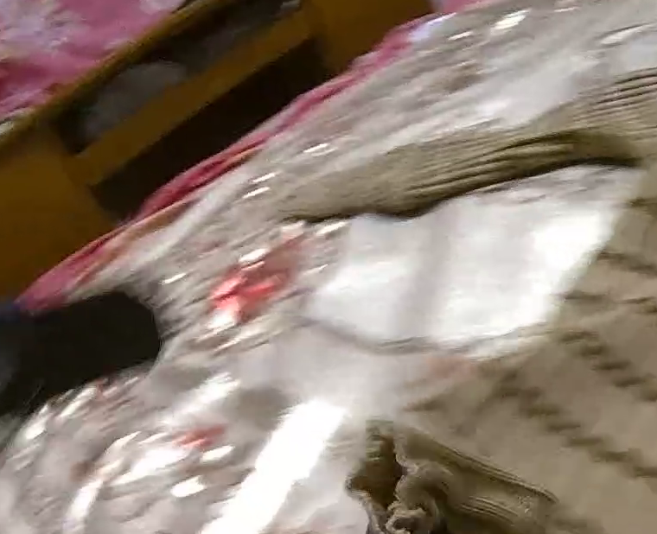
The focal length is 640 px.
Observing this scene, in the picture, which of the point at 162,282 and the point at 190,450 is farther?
the point at 162,282

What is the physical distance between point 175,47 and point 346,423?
1194 millimetres

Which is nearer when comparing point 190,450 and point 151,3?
point 190,450

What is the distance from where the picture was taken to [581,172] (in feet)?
1.00

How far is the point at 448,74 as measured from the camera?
631 millimetres

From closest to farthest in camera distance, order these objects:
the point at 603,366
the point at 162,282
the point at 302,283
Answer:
the point at 603,366, the point at 302,283, the point at 162,282

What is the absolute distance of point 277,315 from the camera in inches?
14.71

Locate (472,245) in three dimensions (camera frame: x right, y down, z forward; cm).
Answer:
(6.9, -1.1, 30.9)

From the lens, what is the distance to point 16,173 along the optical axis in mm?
1095

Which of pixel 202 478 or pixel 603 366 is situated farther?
pixel 202 478

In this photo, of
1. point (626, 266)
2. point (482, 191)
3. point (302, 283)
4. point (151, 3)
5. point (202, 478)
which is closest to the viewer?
point (626, 266)

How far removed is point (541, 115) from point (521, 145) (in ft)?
0.29

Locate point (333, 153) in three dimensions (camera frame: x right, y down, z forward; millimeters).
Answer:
(3, -105, 588)

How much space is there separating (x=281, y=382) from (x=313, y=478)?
77 mm

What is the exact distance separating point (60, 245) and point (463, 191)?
98.2 centimetres

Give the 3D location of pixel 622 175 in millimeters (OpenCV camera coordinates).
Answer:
(139, -48, 285)

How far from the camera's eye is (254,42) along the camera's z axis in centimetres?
130.2

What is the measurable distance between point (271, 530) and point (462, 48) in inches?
24.25

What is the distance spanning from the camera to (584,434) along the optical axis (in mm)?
183

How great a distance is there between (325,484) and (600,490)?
0.11 m

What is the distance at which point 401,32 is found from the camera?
3.236 feet

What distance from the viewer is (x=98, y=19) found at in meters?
1.44

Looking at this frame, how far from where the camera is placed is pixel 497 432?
19.3 centimetres
